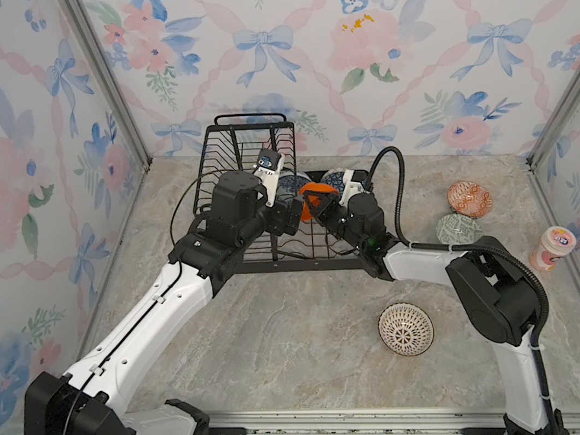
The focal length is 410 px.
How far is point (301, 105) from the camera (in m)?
1.123
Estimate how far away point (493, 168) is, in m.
1.203
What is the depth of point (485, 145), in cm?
122.6
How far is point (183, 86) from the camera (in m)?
1.068
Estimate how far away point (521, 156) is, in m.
1.260
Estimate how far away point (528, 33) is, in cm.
95.5
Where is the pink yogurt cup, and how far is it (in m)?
(556, 241), 0.918 m
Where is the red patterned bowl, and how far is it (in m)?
(469, 198), 1.114 m
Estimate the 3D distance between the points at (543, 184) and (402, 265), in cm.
75.3
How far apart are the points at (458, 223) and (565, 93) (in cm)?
44.6
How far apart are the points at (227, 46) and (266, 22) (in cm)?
11.2
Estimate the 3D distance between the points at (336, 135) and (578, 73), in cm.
63.2
